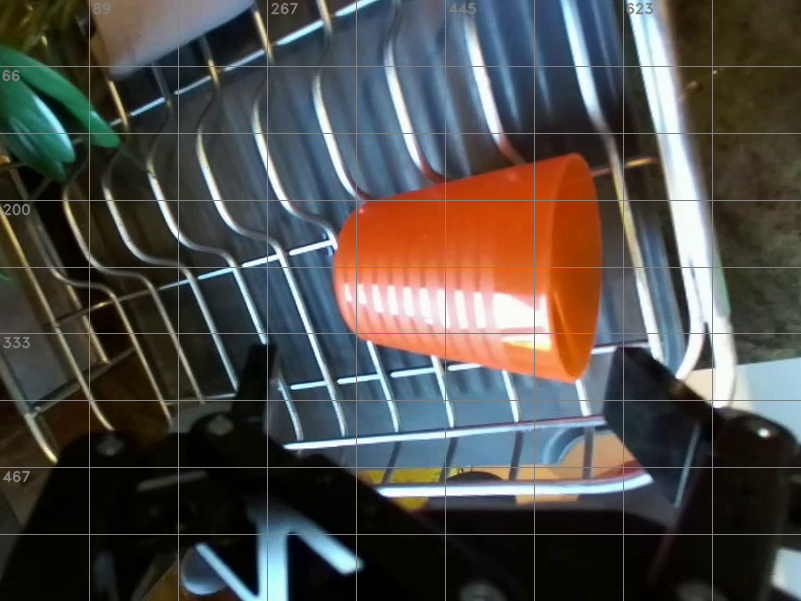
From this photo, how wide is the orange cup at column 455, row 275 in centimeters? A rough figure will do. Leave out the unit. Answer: 6
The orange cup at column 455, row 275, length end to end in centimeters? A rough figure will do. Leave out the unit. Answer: 10
